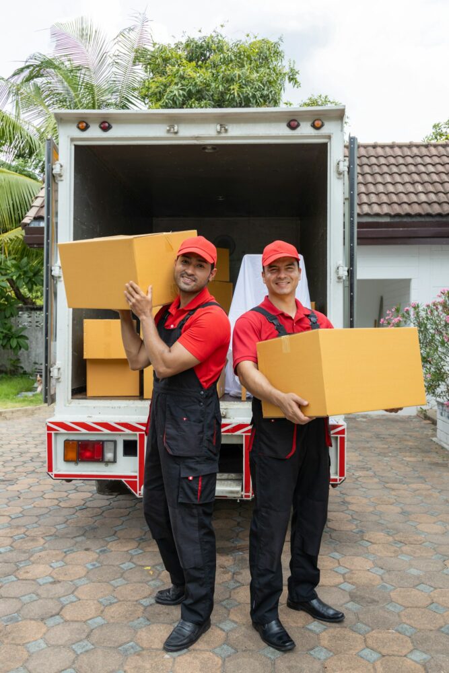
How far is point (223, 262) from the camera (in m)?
5.000
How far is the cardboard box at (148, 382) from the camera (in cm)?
343.2
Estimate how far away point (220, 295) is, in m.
5.027
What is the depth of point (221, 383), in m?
3.541
